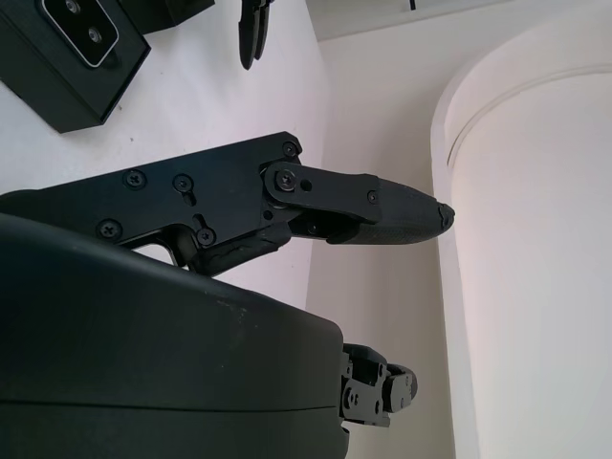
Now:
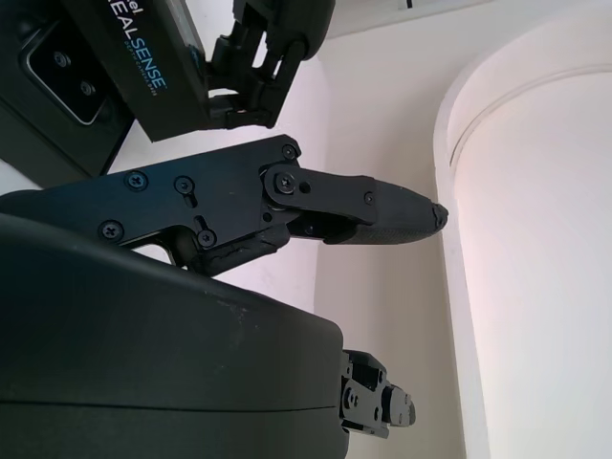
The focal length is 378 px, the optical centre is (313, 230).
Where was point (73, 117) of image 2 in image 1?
[82, 59]
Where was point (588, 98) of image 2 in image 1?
[585, 98]
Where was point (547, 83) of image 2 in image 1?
[545, 83]
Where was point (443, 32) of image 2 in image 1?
[444, 34]
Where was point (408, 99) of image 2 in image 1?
[409, 98]
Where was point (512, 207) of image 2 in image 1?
[507, 202]
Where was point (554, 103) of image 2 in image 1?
[551, 103]
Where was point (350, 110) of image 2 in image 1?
[351, 108]
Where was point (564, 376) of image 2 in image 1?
[555, 366]
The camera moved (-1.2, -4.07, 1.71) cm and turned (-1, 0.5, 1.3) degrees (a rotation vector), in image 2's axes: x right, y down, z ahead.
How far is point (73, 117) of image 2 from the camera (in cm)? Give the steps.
In image 1: (82, 59)
Lens distortion: small
Corrected for the turn = (82, 59) rotated by (1, -0.5, -1.3) degrees = (72, 55)
Disparity in y = 55 - 117 = -62 px
Pixels from centre = 55 - 230 = -175 px
Depth = (focal length * move down - pixels from centre * move ahead) / disparity = (378 * (-4.07) - (-175) * 1.71) / (-62) = (-1538.46 - (-299.25)) / (-62) = -1239.21 / (-62) = 20.0 cm
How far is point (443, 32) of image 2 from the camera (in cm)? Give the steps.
In image 1: (444, 34)
Lens distortion: small
Corrected for the turn = (444, 34) rotated by (1, -0.5, -1.3) degrees = (437, 23)
Disparity in y = 23 - 32 = -9 px, too small to triangulate
Depth by eye ~ 123.0 cm
